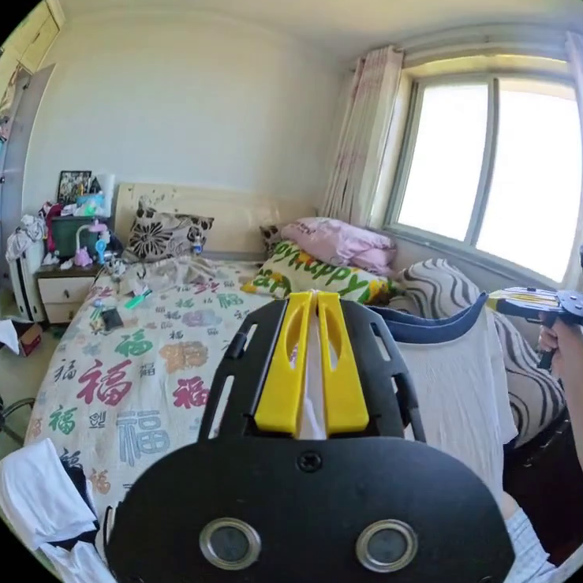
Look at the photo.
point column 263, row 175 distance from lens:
2.24 m
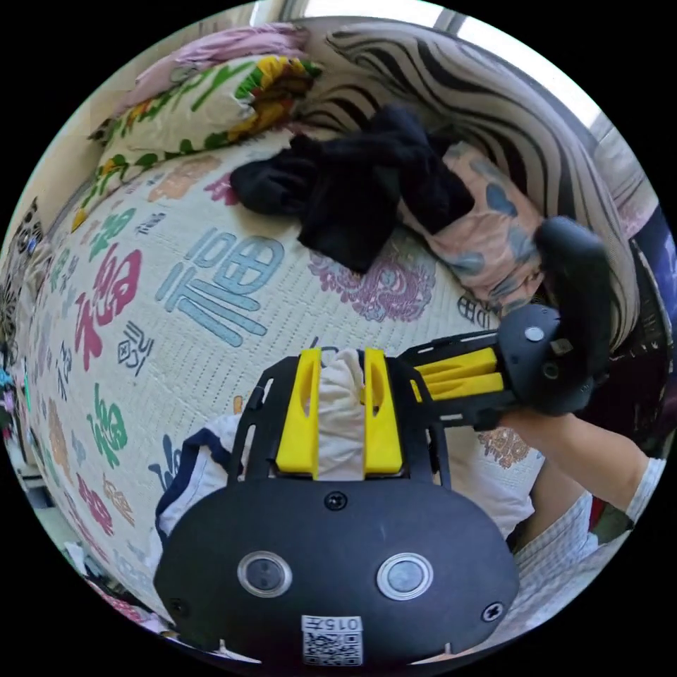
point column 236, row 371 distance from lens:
0.21 m
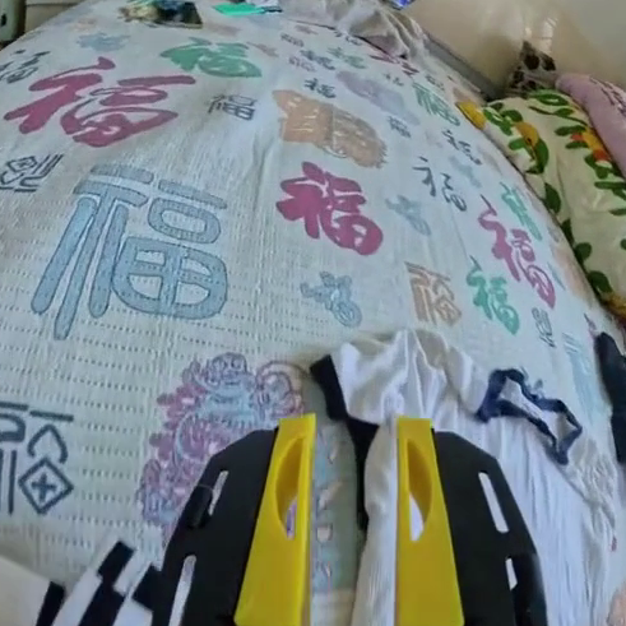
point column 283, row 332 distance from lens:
0.35 m
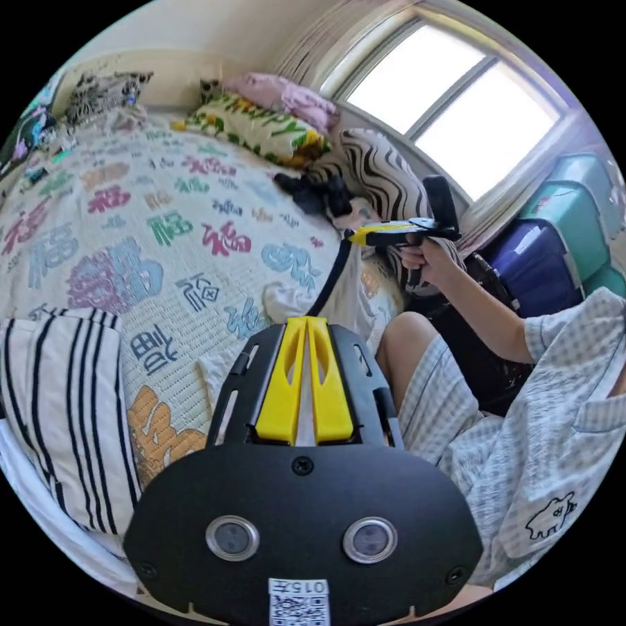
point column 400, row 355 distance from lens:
0.58 m
